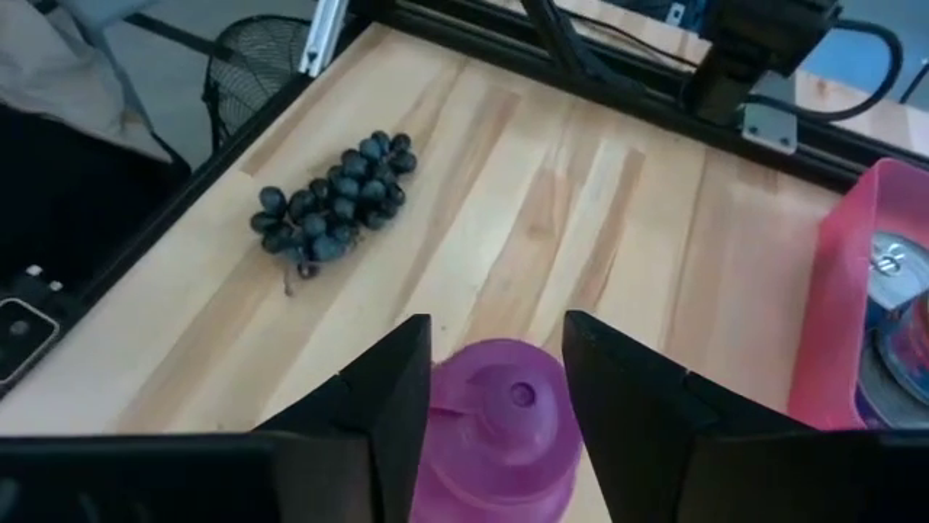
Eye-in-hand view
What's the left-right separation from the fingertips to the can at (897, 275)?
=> right: 325 mm
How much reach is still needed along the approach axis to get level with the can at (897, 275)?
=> 237 mm
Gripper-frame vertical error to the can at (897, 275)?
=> down: 84 mm
